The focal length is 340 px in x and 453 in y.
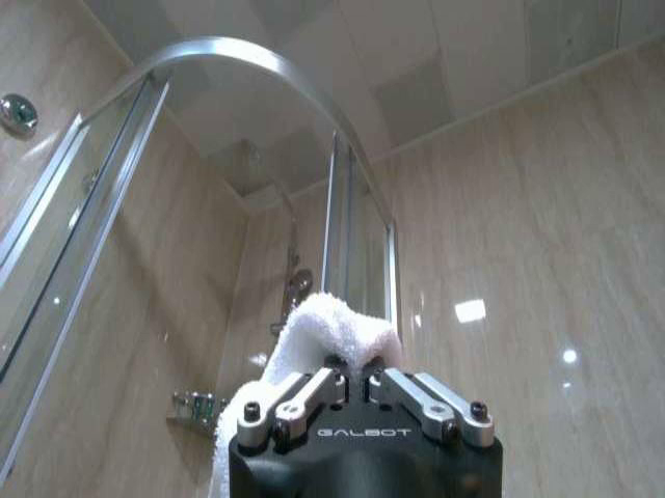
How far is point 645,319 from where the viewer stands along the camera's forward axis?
86.6cm

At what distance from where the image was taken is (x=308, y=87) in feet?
3.342

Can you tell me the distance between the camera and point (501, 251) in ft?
3.701

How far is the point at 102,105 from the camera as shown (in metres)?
1.106

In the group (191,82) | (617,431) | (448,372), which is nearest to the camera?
(617,431)

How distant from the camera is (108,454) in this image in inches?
41.48

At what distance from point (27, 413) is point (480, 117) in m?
1.547

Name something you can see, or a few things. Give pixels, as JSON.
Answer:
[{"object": "towel", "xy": [329, 324]}]

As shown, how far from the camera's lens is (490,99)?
1.373 meters

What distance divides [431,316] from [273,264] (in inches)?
32.24

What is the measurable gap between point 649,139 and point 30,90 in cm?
195.9

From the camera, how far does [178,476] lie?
123.5 centimetres

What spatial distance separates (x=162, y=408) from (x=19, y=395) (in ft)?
2.309

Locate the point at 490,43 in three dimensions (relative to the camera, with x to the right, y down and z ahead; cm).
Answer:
(57.1, -58.4, 123.9)

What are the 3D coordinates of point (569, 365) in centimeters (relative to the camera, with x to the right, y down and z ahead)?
(62.8, 22.7, 90.0)

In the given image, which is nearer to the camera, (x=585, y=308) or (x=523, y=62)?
(x=585, y=308)

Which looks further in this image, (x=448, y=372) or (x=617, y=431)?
(x=448, y=372)

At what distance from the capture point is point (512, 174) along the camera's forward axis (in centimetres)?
122.7
